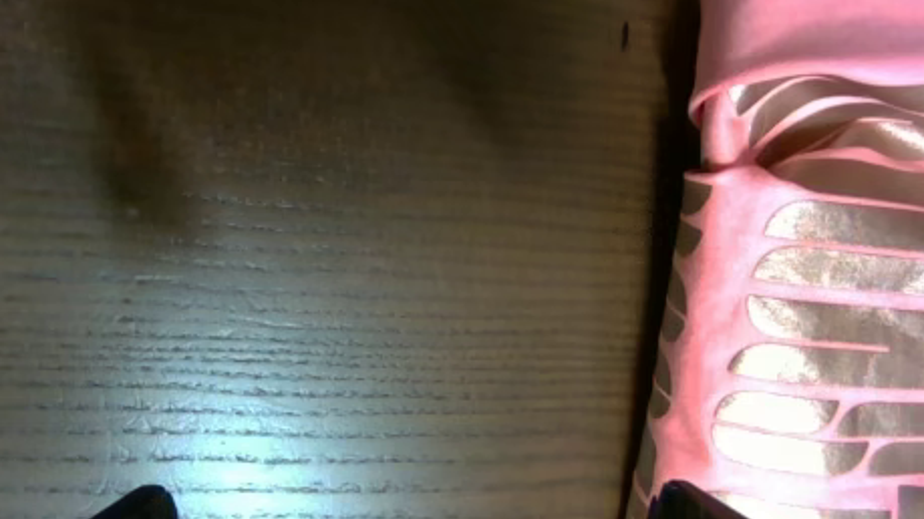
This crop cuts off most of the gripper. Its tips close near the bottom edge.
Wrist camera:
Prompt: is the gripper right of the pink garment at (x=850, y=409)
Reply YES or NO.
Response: NO

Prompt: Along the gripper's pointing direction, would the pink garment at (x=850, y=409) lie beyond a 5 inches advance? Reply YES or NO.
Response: NO

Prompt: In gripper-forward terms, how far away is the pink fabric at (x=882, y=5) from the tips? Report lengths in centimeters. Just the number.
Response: 8.6

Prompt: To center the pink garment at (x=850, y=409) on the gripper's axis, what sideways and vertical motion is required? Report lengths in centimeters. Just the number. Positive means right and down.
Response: 12.9, 4.4

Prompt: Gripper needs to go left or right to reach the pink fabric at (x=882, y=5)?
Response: right

